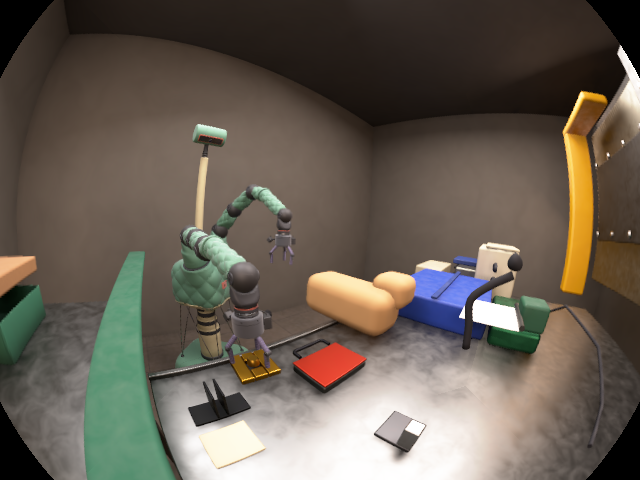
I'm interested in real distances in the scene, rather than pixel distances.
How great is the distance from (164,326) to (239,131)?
2123 mm

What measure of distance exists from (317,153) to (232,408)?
2840 mm

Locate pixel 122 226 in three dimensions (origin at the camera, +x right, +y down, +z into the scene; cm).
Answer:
(-168.5, -11.5, 129.7)

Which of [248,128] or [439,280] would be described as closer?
[439,280]

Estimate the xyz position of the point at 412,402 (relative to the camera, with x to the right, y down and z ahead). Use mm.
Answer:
(234, 411, 403)

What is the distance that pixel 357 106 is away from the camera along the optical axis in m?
2.873

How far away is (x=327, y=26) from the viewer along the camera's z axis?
4.174ft

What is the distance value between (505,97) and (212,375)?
11.803 ft

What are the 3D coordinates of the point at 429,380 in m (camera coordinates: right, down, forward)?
(0.319, 0.409, 0.479)

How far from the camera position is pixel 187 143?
1606mm

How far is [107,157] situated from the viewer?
3.576ft

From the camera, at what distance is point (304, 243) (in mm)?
2784

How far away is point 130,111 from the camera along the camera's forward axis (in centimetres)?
113.2

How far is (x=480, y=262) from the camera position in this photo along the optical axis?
44.98 inches

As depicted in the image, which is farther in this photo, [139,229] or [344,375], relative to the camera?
[139,229]

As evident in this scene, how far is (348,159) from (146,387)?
341.1 cm

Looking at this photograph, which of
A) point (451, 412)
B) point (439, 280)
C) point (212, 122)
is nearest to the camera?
point (451, 412)

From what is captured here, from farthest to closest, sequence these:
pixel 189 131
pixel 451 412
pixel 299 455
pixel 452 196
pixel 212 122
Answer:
pixel 452 196, pixel 212 122, pixel 189 131, pixel 451 412, pixel 299 455

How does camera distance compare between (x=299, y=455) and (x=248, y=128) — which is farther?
(x=248, y=128)

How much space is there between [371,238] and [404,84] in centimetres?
255.3

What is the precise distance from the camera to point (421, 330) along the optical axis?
31.13 inches

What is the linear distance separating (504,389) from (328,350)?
1.903ft

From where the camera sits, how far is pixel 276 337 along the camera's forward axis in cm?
199.3
